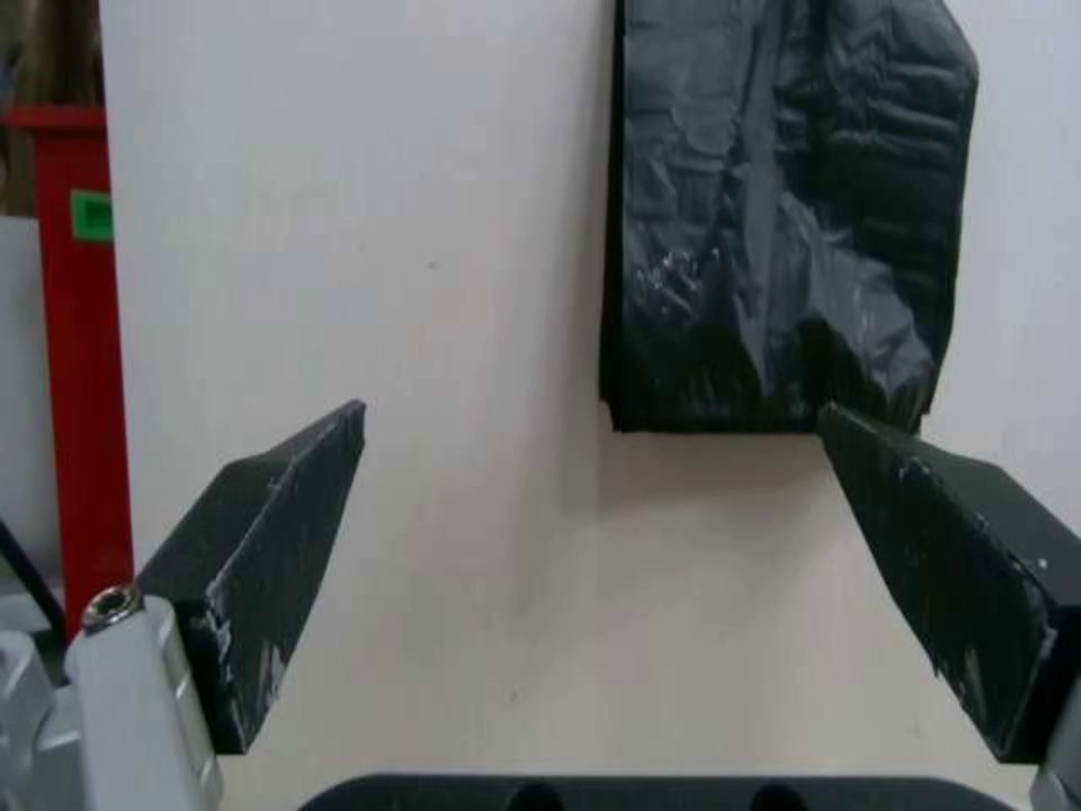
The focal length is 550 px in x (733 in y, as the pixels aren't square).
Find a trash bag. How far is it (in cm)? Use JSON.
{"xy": [789, 133], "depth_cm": 44.5}
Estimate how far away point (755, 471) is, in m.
0.55
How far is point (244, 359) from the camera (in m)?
0.50
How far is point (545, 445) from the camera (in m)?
0.53
